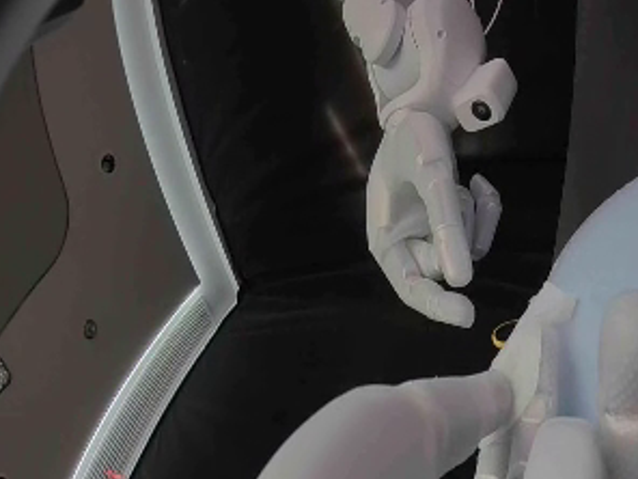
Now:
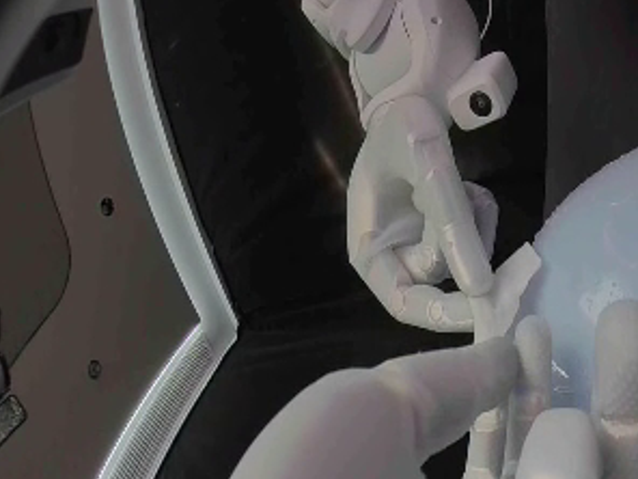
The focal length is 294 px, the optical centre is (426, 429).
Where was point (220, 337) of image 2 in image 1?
[220, 301]
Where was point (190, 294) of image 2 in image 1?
[191, 255]
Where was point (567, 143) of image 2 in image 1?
[593, 127]
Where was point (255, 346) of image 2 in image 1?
[255, 312]
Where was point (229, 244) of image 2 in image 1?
[233, 207]
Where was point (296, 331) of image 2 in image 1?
[297, 299]
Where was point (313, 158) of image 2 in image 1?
[324, 122]
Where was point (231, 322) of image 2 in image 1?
[232, 286]
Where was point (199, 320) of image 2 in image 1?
[199, 282]
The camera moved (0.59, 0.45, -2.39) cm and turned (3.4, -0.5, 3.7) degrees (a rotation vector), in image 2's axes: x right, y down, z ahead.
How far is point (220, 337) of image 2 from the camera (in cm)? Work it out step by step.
In image 1: (220, 301)
Lens distortion: too large to triangulate
Depth ~ 133.3 cm
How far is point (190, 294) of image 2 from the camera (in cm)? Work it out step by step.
In image 1: (191, 255)
Lens distortion: too large to triangulate
Depth ~ 111.6 cm
